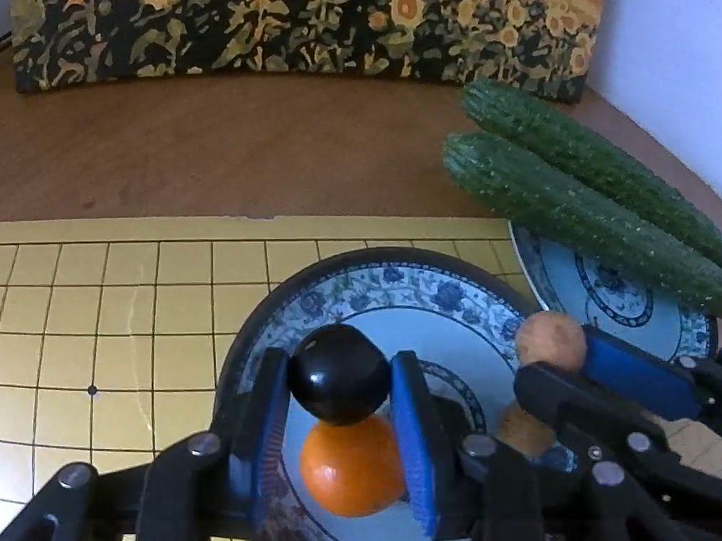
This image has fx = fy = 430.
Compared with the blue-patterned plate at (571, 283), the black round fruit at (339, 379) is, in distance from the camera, closer.
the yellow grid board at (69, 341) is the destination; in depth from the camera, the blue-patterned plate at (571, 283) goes closer
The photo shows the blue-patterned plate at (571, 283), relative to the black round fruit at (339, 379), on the right.
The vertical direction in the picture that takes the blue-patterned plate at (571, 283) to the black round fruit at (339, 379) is down.
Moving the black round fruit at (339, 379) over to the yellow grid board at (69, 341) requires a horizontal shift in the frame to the left.
